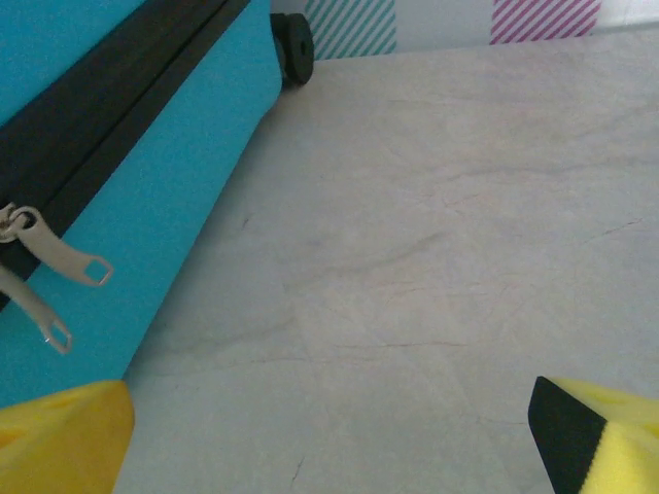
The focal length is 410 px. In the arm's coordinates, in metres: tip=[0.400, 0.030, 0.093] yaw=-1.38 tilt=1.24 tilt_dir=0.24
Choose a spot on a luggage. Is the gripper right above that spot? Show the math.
Luggage: pixel (119, 156)
Where the gripper would land: (363, 492)
Offset right in the picture ≈ -0.079 m
Offset up in the picture ≈ 0.095 m
Picture right, in the arm's axes = (cos(yaw), sin(yaw)) = (cos(-1.38), sin(-1.38)) = (0.190, -0.982)
Picture up, in the arm's axes = (-sin(yaw), cos(yaw)) = (0.982, 0.190)
Move = offset right · picture right + offset up · picture up = -0.079 · (0.190, -0.982) + 0.095 · (0.982, 0.190) = (0.078, 0.096) m
Target = tip + move = (0.400, 0.030) + (0.078, 0.096) = (0.478, 0.126) m
Distance to move = √(0.078² + 0.096²) = 0.124 m
Lined up (within 0.02 m)? 0.124 ≥ 0.02, so no
